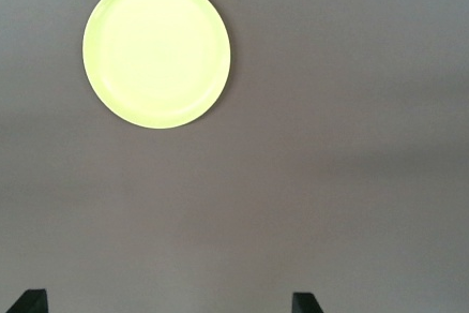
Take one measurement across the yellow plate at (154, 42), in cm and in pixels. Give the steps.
Physical size ≈ 18.4 cm
Edge pixels: (84, 52), (229, 52)
Size in pixels = 229 − 84 = 145 px
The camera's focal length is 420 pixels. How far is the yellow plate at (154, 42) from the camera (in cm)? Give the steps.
Distance from the camera = focal length × physical size ÷ size in pixels = 420 × 18.4 ÷ 145 = 53.3 cm
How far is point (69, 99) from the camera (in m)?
0.559
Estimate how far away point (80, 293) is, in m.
0.666
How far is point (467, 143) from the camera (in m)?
0.530
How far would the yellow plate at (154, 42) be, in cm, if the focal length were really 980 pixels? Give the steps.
Distance from the camera = focal length × physical size ÷ size in pixels = 980 × 18.4 ÷ 145 = 124.4 cm
